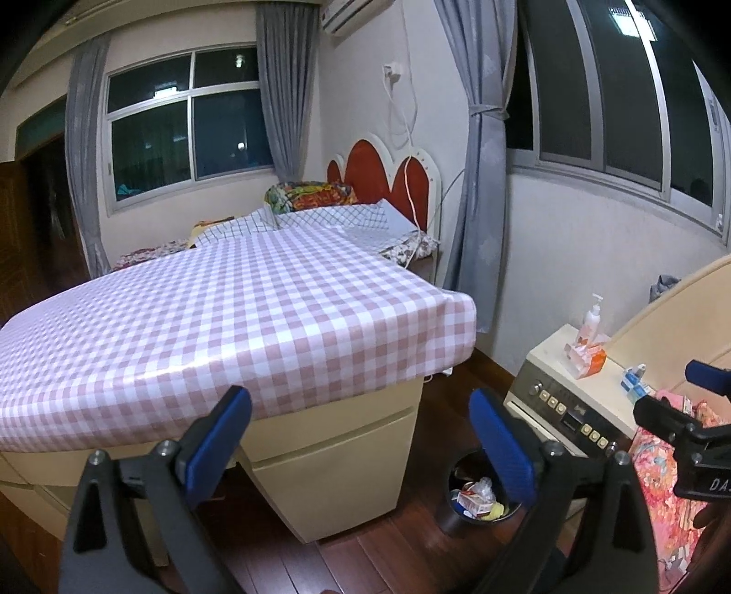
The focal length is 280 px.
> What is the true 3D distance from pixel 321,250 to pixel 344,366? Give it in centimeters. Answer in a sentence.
The actual distance between pixel 321,250 and pixel 344,366 is close to 29.3 centimetres.
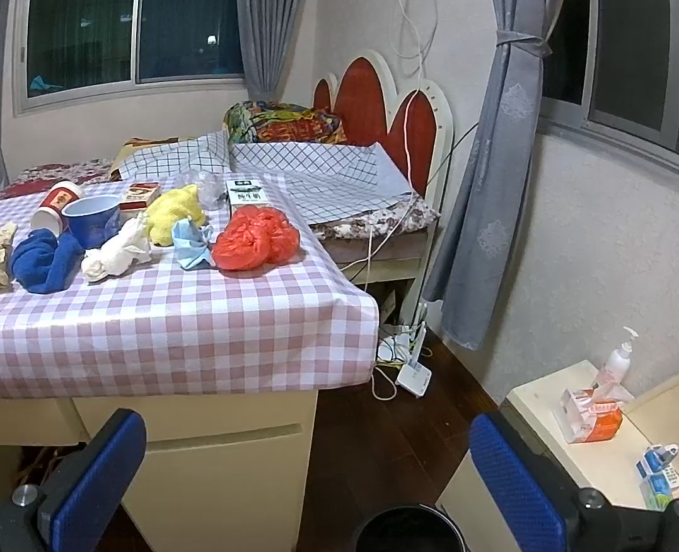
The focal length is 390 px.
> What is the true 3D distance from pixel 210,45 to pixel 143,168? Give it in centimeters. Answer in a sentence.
The actual distance between pixel 210,45 and pixel 143,168 is close to 138.3 centimetres.
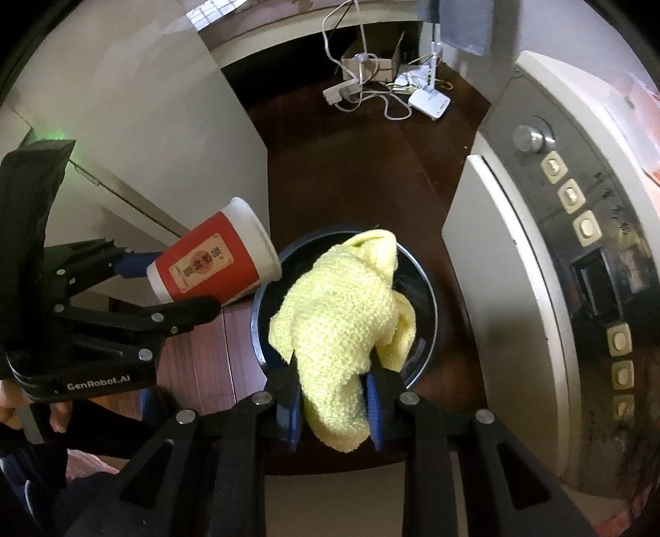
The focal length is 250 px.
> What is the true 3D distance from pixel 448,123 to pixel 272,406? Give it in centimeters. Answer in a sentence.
The actual distance between pixel 448,123 and pixel 272,406 is close to 88.5 centimetres.
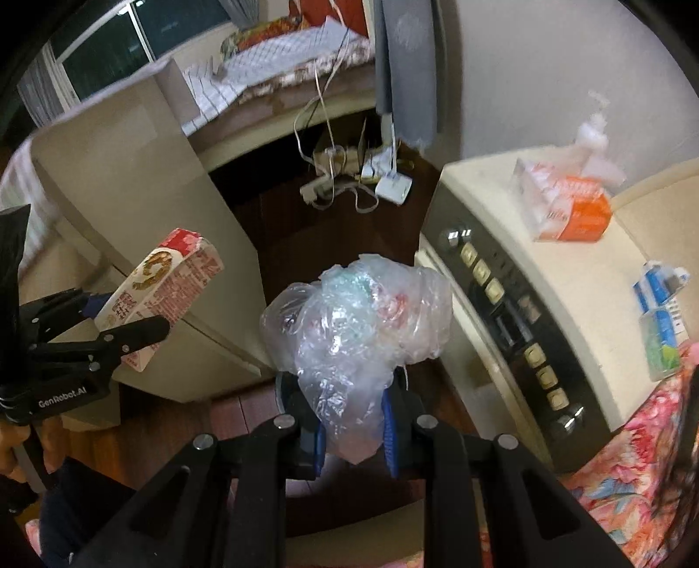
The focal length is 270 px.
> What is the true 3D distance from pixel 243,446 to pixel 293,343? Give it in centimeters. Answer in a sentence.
The actual distance between pixel 243,446 and pixel 293,343 is close to 5.0 centimetres.
